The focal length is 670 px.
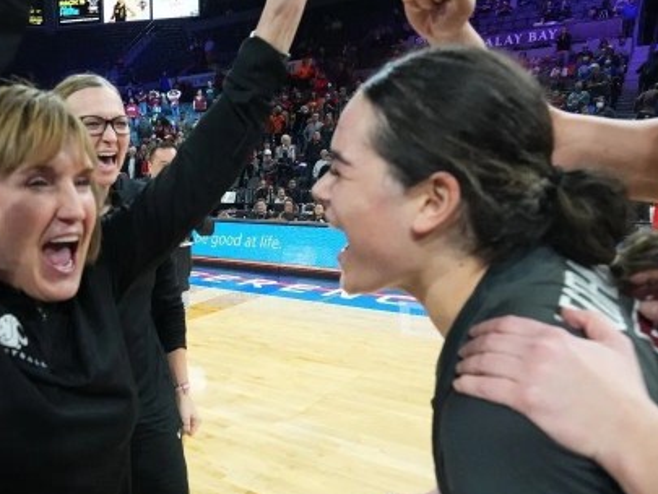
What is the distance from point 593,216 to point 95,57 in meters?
22.4

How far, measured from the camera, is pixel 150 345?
2.05 m

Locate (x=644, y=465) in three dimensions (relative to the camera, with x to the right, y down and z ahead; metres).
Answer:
(0.31, 0.22, 0.71)

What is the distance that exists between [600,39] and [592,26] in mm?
509

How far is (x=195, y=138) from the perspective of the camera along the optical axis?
58.8 inches

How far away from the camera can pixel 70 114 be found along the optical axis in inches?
46.8

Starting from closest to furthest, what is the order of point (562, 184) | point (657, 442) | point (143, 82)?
point (657, 442)
point (562, 184)
point (143, 82)

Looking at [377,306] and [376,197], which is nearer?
[376,197]

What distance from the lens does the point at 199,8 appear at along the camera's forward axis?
56.1 ft

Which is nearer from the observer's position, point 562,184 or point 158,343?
point 562,184

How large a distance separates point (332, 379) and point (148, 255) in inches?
152

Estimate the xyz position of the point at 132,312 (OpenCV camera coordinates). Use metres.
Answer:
(-0.54, 0.18, 1.75)

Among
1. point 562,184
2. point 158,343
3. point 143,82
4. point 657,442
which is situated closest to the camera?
point 657,442

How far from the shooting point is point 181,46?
67.1ft

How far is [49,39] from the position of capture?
822 inches

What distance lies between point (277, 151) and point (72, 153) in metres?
13.3

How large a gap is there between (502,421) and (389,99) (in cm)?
60

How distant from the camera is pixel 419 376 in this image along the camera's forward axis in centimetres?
518

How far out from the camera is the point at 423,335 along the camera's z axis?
246 inches

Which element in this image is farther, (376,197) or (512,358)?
(376,197)

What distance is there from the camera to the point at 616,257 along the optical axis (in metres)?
1.19

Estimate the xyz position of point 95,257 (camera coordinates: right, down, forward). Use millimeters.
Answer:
(-482, 24, 1308)

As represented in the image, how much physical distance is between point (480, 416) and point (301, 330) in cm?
571
